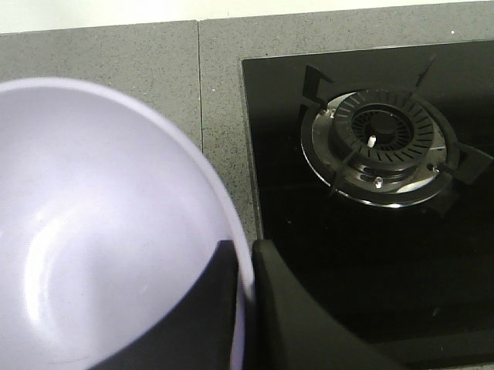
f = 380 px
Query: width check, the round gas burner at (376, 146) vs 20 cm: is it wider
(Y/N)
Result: N
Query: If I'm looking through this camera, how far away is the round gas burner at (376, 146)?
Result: It's roughly 42.6 cm from the lens.
